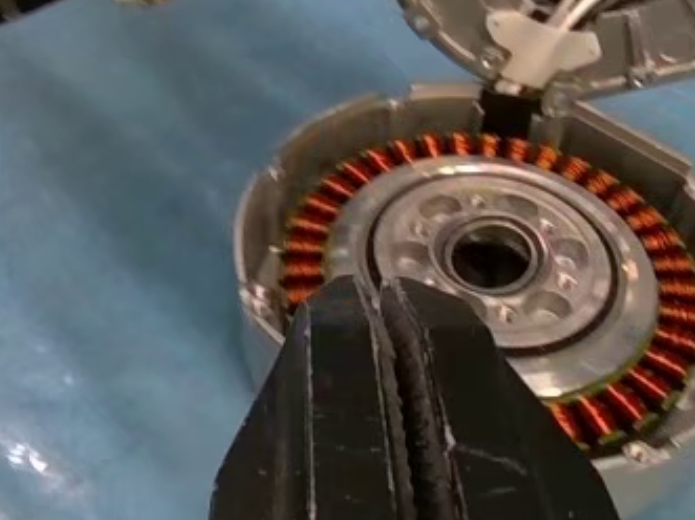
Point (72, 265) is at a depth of 0.185 metres.
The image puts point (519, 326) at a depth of 0.144 metres.
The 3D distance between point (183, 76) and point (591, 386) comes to 0.152 metres.
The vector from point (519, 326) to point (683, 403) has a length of 0.030 metres.
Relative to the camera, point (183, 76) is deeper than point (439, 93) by 0.061 metres.
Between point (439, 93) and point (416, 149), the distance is 0.014 metres.
